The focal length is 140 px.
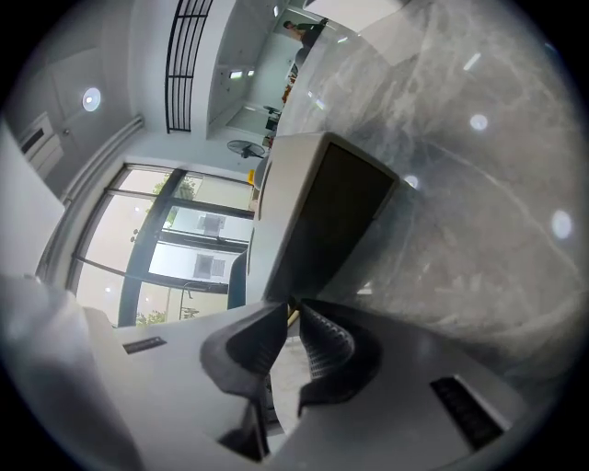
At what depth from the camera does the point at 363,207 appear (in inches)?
2.60

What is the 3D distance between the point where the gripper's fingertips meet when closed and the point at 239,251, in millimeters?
2571

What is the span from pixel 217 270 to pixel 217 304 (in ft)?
1.85

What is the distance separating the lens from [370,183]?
6.1 centimetres

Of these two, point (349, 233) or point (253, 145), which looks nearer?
point (349, 233)

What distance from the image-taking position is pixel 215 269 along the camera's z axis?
212.0cm

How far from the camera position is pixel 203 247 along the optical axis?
2.19m

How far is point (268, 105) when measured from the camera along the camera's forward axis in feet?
14.94

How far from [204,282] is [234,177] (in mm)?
2443

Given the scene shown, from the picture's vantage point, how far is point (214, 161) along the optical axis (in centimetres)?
280.7

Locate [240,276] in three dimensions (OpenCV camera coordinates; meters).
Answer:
(-0.163, 0.132, 0.387)

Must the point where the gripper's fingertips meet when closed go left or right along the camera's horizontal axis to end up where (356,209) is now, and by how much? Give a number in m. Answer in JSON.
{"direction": "right", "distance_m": 0.038}

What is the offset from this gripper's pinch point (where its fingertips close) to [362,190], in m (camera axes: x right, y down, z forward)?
(0.040, -0.074, -0.044)

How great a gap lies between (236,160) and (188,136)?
5.713 ft

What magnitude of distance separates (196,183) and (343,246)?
372.3cm

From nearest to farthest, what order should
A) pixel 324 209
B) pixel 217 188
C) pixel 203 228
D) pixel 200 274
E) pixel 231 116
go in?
pixel 324 209, pixel 200 274, pixel 203 228, pixel 217 188, pixel 231 116

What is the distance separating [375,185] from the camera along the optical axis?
62mm

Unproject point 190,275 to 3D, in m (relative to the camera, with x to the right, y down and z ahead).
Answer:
(-1.718, 0.705, 1.883)

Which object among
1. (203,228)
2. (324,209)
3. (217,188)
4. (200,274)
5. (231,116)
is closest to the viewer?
(324,209)

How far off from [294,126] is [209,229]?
8.753ft

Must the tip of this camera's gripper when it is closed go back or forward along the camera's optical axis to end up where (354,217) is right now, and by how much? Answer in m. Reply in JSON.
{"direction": "back", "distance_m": 0.038}

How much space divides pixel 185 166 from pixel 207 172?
566mm

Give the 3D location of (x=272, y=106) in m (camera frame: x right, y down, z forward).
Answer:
(-0.961, -5.478, 4.690)

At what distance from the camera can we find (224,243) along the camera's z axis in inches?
94.08

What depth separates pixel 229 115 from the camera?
154.78 inches

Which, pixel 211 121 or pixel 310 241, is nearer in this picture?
pixel 310 241

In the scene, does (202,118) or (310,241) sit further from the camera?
(202,118)
